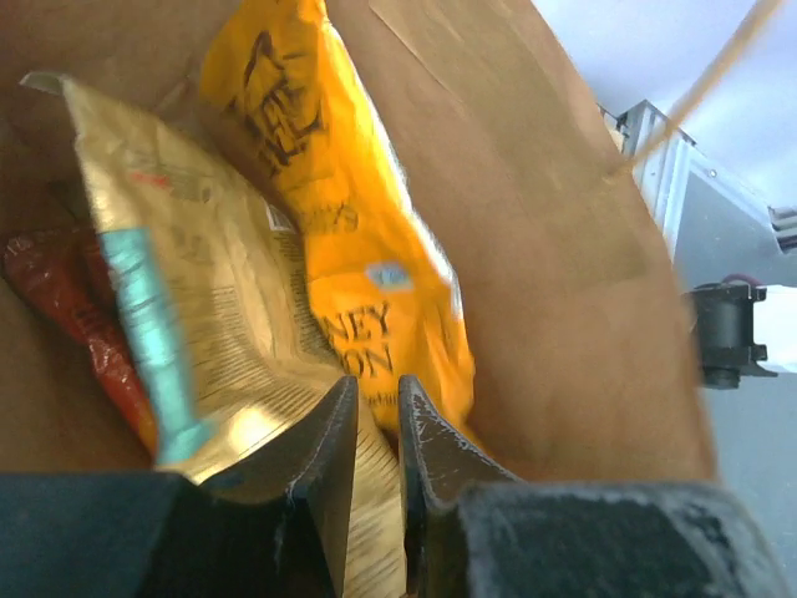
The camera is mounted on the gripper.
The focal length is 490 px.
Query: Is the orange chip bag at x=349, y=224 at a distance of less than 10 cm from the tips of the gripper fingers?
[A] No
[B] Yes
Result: [A]
